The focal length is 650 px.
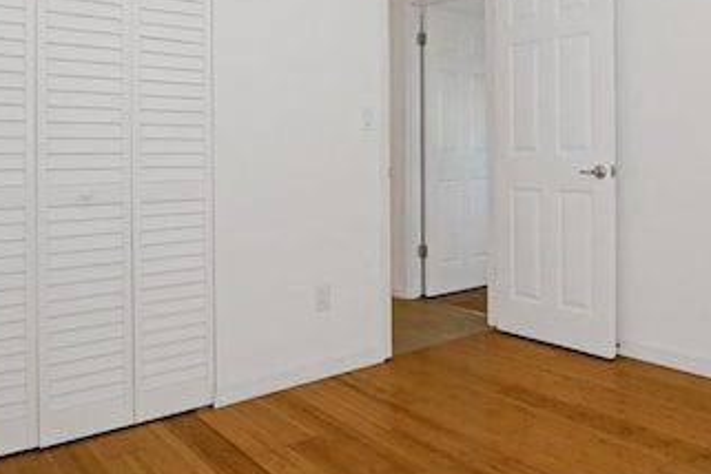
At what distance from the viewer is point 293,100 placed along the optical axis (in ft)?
10.1

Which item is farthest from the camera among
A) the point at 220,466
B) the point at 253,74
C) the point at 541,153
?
the point at 541,153

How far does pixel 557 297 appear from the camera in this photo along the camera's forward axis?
3.53 meters

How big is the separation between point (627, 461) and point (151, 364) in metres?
1.89

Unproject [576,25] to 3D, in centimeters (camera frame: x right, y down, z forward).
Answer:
(117, -112, 320)

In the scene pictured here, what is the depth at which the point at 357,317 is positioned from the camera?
3.40 metres

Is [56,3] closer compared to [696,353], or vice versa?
[56,3]

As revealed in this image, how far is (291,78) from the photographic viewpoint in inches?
121

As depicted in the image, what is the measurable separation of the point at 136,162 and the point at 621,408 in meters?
2.23

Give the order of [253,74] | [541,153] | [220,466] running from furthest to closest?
[541,153], [253,74], [220,466]

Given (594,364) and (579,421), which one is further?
(594,364)

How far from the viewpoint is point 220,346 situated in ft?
9.96

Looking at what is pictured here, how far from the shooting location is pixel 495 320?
3960 millimetres

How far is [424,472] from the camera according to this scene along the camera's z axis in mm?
2318

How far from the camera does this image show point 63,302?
2.71 meters

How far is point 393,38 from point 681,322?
9.47 ft

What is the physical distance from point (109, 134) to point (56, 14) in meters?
0.47

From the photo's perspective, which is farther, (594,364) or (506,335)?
(506,335)

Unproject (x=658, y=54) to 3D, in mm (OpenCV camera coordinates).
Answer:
(1525, -912, 2995)

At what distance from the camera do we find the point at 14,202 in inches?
101

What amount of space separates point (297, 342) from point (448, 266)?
1.95m

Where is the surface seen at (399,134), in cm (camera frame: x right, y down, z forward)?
(35, -78, 482)

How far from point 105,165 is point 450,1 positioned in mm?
2875
